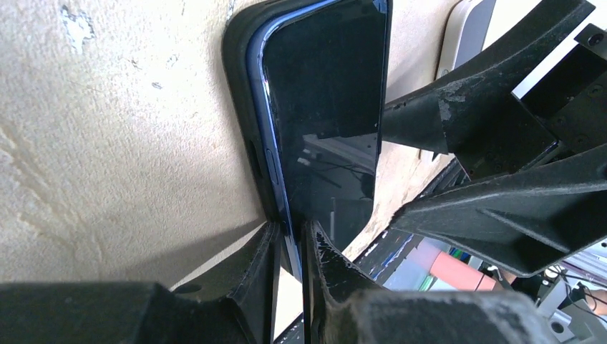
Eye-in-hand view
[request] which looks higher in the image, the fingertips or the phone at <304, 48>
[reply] The phone at <304, 48>.
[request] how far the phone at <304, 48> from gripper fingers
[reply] 82 mm.
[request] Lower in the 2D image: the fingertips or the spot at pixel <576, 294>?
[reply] The spot at pixel <576, 294>.
